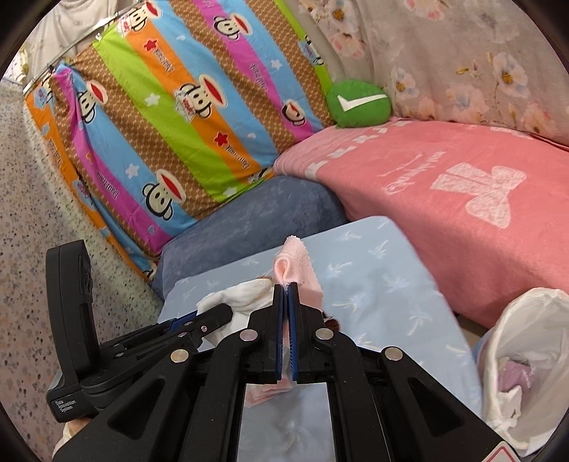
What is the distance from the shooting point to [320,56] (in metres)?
0.903

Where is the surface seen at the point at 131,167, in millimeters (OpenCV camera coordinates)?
(-651, -301, 724)

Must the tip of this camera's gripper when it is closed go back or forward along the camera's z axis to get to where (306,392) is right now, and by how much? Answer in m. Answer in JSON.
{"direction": "forward", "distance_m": 0.126}

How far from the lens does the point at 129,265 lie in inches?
32.23

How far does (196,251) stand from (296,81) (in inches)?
37.13

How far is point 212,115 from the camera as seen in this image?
0.804 m

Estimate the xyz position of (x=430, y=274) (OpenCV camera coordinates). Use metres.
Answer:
(0.253, 0.062, 0.324)

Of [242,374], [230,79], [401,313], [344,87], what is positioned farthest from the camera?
[344,87]

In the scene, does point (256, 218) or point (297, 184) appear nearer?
point (256, 218)

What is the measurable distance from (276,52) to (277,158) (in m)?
0.580

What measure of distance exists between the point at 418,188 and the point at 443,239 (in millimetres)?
139

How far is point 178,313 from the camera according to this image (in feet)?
1.693

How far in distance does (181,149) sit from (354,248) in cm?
79.0

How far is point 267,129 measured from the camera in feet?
3.142

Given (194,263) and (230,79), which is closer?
(194,263)

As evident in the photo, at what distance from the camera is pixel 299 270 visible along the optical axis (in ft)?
0.486

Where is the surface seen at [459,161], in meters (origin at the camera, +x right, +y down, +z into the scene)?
(0.482, -0.215, 0.442)

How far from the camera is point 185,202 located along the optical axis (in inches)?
36.11

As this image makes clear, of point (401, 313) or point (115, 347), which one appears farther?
point (401, 313)

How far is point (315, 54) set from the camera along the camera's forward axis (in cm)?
88.6

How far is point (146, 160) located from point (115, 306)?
2.065 ft

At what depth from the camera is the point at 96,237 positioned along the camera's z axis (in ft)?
2.199

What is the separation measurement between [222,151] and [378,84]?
0.915 m

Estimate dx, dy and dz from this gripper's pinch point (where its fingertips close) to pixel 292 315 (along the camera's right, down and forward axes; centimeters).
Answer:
(0.2, -0.1, -3.3)

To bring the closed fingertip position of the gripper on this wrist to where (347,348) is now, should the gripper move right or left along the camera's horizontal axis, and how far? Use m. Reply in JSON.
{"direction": "right", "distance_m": 0.021}

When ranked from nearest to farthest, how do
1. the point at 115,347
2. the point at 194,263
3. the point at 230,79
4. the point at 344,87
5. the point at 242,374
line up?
the point at 242,374
the point at 115,347
the point at 194,263
the point at 230,79
the point at 344,87

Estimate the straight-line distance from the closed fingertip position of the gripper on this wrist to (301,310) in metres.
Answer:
0.030
